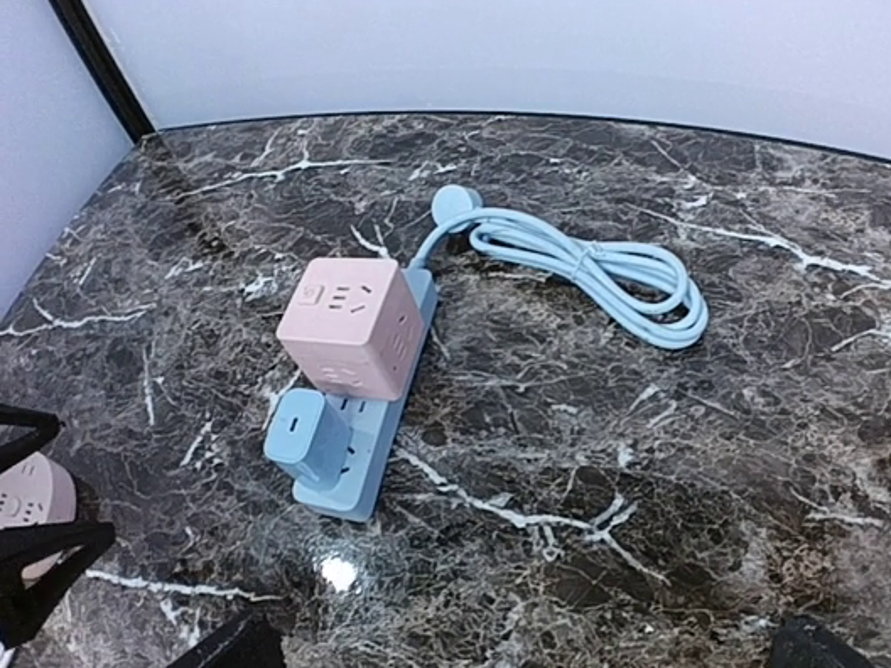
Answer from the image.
Toward which side edge of the image should the pink plug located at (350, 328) be moved to line up with the gripper? right
Is the blue power strip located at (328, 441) positioned to the left of the end effector? Yes or no? yes
With respect to the picture, does the pink plug head down or up to reach the blue power strip? down
